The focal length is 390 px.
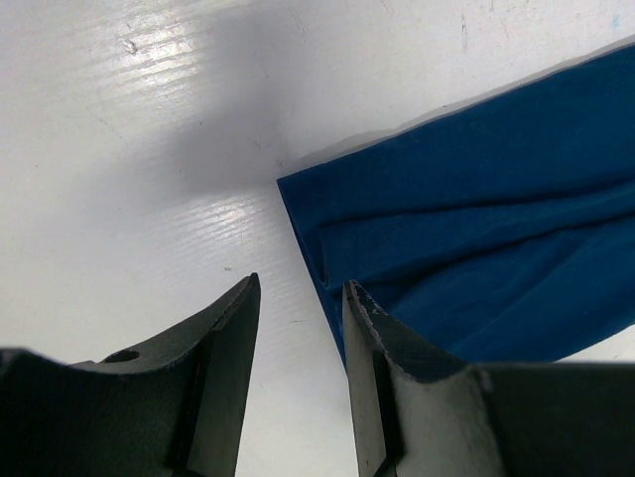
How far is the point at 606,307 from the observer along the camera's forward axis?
0.943 ft

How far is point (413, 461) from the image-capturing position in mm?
56

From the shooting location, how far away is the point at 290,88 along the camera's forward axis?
0.18 meters

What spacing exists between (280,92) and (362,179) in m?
0.06

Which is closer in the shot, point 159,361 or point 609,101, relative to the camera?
point 159,361

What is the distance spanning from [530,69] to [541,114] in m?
0.03

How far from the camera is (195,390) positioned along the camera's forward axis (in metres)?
0.07

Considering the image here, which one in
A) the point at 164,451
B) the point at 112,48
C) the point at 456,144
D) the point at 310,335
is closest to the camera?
the point at 164,451

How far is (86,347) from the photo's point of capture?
0.22 meters

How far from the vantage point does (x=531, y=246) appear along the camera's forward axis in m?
0.25

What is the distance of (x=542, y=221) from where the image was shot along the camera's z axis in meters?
0.24

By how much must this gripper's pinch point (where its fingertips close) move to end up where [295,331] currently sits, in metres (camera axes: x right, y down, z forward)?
(-0.007, 0.040, 0.099)

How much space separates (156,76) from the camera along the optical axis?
0.558 feet

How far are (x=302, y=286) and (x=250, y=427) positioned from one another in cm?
12.2

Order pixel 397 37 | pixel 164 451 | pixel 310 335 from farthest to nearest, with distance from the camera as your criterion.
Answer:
pixel 310 335 > pixel 397 37 > pixel 164 451

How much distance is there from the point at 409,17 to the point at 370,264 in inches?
4.99

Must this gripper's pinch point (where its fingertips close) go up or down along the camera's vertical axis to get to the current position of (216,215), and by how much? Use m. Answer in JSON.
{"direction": "up", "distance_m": 0.031}

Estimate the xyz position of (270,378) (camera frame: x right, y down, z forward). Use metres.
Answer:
(-0.031, 0.092, 0.261)

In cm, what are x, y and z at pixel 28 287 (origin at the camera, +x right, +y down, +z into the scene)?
(-15.0, 2.4, 19.9)

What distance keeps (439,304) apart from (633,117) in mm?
157

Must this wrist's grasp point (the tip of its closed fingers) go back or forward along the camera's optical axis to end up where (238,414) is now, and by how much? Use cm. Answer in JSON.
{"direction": "back", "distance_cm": 3.4}

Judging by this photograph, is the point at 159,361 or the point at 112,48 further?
the point at 112,48

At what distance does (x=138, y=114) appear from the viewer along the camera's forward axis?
17.5 centimetres

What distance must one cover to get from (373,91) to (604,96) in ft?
0.45

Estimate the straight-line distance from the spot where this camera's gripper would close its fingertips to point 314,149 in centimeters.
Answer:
8.2

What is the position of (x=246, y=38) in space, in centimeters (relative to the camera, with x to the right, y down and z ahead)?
(-3.1, -9.0, 17.1)

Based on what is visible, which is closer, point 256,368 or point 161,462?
point 161,462
